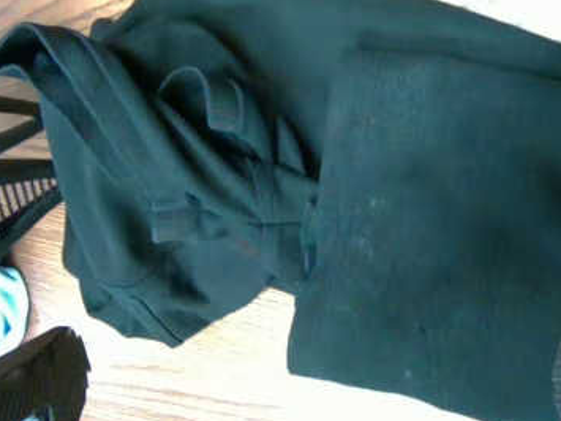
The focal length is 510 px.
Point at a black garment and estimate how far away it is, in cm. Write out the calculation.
Location: (498, 189)
Endpoints: (369, 387), (436, 1)
Apparent span = sqrt((436 - 369)**2 + (387 - 1)**2) = 392 px
Actual span ~ 18.2 cm
Depth = focal length * actual span / apparent span = 510 * 18.2 / 392 = 23.7 cm
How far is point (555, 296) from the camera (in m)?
0.208
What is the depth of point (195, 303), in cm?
31.2
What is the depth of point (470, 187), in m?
0.221
